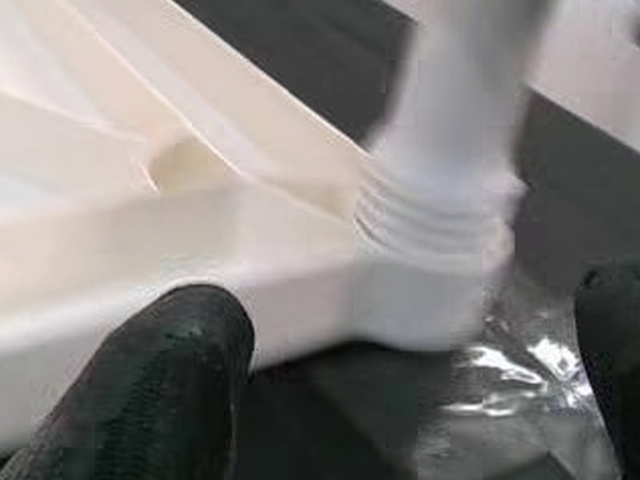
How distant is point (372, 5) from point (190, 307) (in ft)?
1.76

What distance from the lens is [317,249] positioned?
0.819 ft

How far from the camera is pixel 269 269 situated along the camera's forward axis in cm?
23.4

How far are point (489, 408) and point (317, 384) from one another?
0.06 m

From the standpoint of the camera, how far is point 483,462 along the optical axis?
24.3cm

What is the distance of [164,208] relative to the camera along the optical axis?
0.24m

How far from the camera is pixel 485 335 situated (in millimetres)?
286

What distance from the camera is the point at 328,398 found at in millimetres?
252

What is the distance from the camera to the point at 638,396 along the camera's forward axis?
0.259 feet

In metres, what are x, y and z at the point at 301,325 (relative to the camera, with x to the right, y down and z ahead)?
(-0.006, 0.026, 0.252)

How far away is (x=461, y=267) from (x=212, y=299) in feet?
0.54

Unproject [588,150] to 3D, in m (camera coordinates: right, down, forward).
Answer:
(0.145, -0.049, 0.441)

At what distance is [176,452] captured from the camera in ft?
0.23

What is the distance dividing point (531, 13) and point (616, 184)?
0.739 feet

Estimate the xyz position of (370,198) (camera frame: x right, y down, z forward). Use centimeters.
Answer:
(1.5, -1.3, 25.2)

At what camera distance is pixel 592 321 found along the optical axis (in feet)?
0.30
